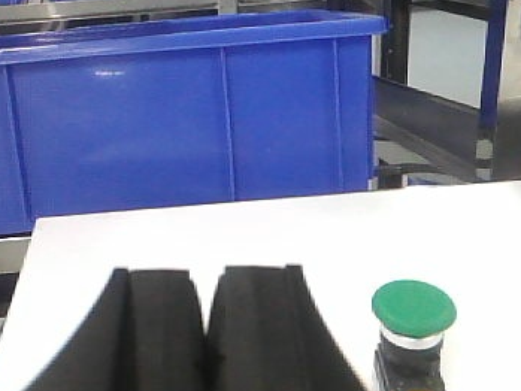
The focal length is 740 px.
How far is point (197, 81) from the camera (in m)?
0.649
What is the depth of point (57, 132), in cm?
65.5
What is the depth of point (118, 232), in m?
0.568
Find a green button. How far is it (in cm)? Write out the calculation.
Pixel: (412, 308)
Edge pixels: (371, 304), (456, 314)
Span in pixels = √((456 - 371)² + (314 - 304)²) = 86 px
Actual span ≈ 3.7 cm
Distance from the camera = focal length · actual span / span in pixels = 740 · 3.7 / 86 = 31.8 cm
